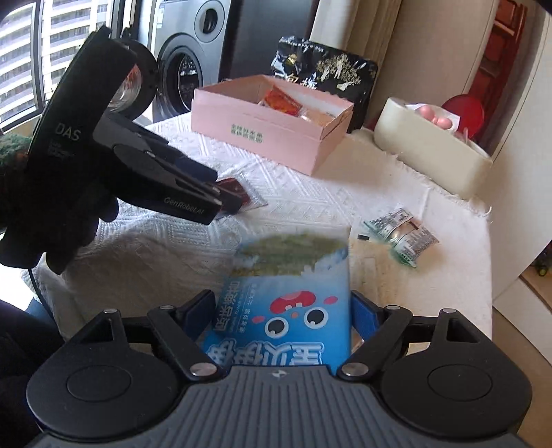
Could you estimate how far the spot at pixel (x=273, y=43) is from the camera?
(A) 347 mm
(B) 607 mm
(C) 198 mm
B
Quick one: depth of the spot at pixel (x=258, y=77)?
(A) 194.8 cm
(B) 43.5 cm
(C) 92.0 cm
B
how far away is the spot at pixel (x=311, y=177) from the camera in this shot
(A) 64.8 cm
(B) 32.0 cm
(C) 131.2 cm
B
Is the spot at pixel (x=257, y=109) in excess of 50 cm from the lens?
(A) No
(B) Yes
A
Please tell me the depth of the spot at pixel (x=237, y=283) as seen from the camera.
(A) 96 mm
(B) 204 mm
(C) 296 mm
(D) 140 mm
D
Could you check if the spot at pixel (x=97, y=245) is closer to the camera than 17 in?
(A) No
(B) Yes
B
